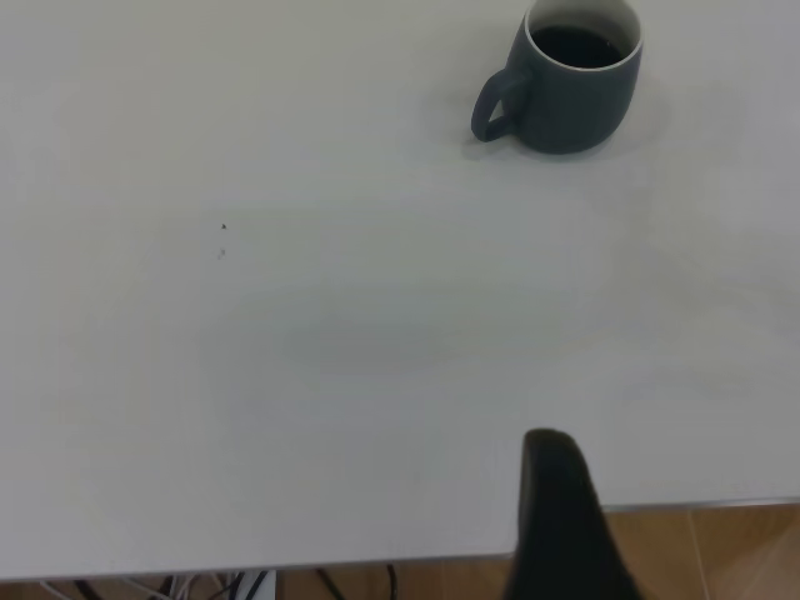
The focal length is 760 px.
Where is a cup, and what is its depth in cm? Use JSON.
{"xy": [565, 84], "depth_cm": 50.4}
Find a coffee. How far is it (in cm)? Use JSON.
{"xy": [576, 46], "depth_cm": 55.5}
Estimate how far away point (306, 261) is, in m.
0.53
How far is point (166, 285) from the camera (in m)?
0.53
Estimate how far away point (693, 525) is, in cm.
141.7
